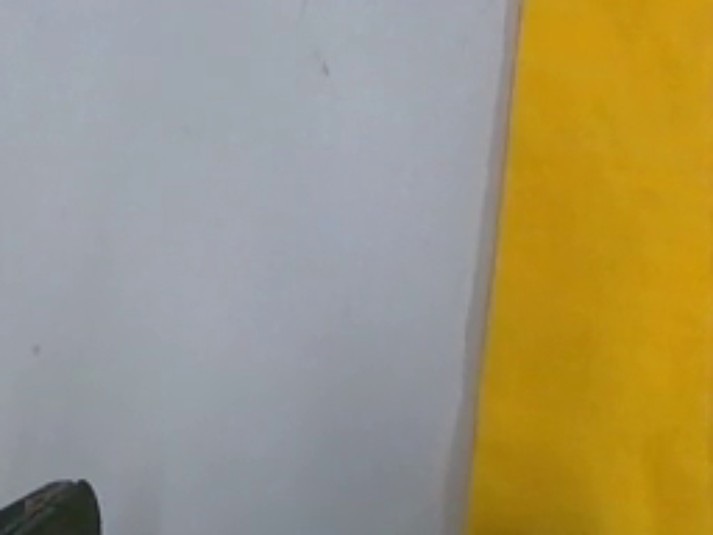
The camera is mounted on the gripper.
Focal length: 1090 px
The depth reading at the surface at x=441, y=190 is 8.9 inches.
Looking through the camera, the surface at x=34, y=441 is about 8.0 inches away.
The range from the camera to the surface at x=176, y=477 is 7.8 inches.
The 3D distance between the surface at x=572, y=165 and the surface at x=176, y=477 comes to 4.0 inches.
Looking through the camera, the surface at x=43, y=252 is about 8.9 inches away.
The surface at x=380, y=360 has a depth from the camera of 8.2 inches.
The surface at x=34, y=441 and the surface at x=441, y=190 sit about 3.7 inches from each other.
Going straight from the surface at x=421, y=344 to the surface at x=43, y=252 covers 3.2 inches.
